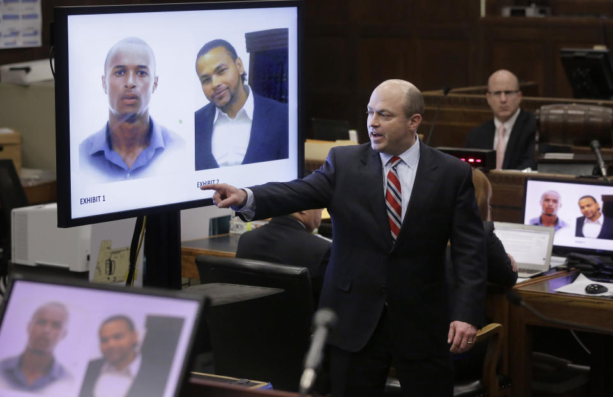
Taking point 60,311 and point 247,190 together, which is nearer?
point 60,311

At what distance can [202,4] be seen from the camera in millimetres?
4781

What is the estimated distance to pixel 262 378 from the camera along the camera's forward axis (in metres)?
6.07

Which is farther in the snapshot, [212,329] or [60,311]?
[212,329]

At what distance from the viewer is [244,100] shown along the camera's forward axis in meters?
5.18

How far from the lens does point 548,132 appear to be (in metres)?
10.2

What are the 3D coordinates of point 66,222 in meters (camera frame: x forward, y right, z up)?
(4.26, -0.59, -0.06)

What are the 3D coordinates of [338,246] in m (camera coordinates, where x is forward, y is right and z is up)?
(5.30, 0.10, -0.15)

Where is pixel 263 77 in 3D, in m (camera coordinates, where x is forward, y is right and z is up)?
(5.30, -0.13, 0.37)

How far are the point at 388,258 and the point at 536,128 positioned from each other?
18.0 ft

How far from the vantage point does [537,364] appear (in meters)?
8.35

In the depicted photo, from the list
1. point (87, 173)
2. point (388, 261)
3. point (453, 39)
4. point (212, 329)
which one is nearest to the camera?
point (87, 173)

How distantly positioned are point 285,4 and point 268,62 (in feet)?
0.65

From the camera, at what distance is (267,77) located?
17.5 feet

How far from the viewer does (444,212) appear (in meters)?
5.19

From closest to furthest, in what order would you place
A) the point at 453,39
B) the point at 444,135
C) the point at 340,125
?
the point at 340,125 → the point at 444,135 → the point at 453,39

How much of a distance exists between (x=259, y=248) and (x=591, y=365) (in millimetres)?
2034

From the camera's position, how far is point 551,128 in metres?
10.1

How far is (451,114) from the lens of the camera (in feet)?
44.6

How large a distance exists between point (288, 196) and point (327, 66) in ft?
50.5

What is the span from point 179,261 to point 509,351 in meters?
2.26

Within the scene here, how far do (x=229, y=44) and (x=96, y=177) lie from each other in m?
0.80

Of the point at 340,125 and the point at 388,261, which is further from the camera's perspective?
the point at 340,125
